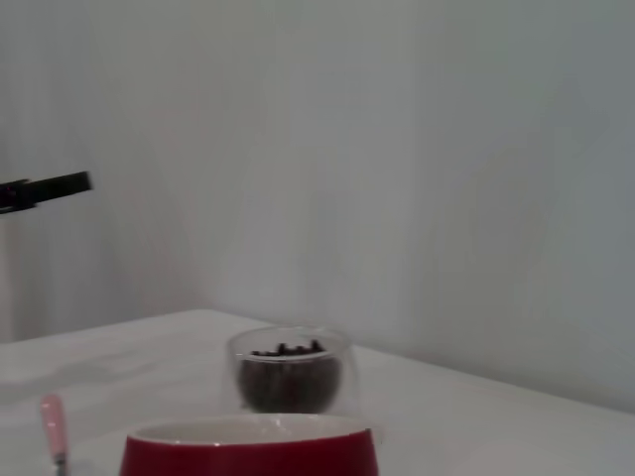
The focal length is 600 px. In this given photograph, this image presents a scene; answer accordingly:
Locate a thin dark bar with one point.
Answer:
(46,188)

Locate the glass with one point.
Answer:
(290,372)

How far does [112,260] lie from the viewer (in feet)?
3.513

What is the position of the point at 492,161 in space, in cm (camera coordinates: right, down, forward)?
(15.0, -7.0, 53.7)

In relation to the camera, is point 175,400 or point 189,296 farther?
point 189,296

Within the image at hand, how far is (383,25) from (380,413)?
1.216 ft

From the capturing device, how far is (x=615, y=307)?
0.479 meters

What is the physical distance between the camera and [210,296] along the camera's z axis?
0.884 m

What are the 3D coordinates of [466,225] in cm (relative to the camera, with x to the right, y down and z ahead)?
(13.4, -1.3, 56.5)

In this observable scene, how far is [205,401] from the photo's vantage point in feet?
1.723

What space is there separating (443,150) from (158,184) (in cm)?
51.3

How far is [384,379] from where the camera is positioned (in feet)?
1.840

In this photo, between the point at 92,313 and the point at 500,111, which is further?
the point at 92,313

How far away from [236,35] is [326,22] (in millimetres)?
157

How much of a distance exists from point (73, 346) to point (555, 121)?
1.947 feet

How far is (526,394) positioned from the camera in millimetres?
512

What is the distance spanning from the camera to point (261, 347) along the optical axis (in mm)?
435

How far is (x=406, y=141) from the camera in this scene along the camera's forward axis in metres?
0.601

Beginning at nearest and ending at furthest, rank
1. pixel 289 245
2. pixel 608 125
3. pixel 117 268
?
pixel 608 125 → pixel 289 245 → pixel 117 268
